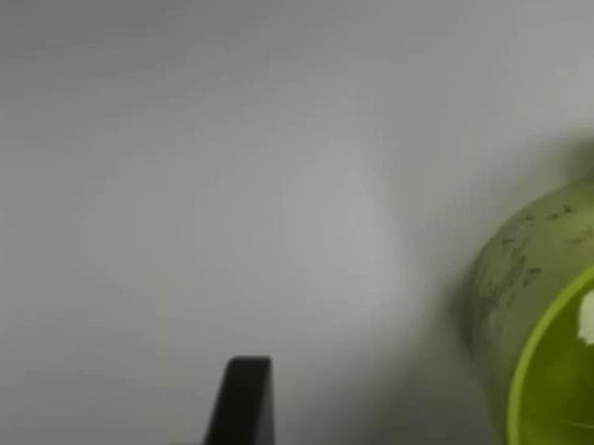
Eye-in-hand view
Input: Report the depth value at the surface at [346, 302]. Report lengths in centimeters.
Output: 29 centimeters.
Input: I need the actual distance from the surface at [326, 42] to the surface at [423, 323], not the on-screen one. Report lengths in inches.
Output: About 4 inches.
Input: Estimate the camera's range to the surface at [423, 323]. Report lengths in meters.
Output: Looks like 0.29 meters.
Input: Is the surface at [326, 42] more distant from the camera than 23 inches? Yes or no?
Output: No.
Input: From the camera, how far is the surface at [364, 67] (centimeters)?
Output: The surface at [364, 67] sits about 28 centimeters away.
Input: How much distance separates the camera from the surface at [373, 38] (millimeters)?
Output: Close to 280 millimeters.
